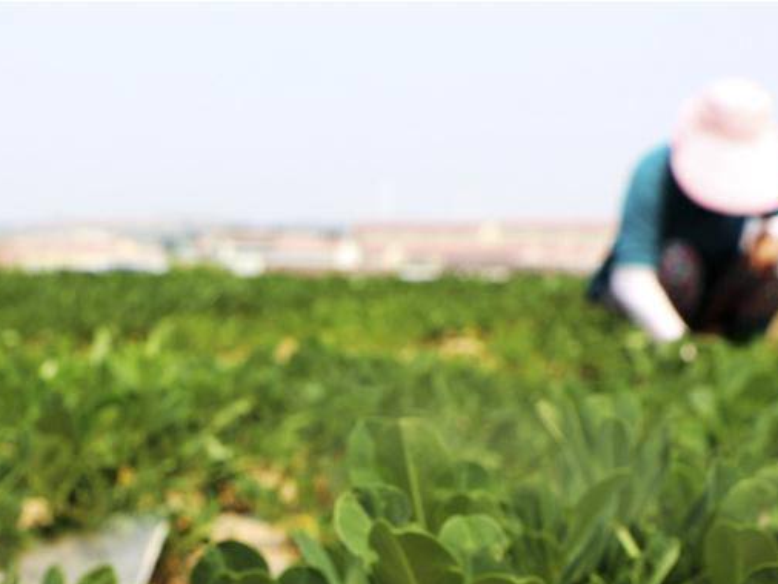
What's the z-distance of the farmer from the camera in feet? Just the number.
14.6
How far from the camera would you say the pink sun hat is in feet? Just the number.
13.8
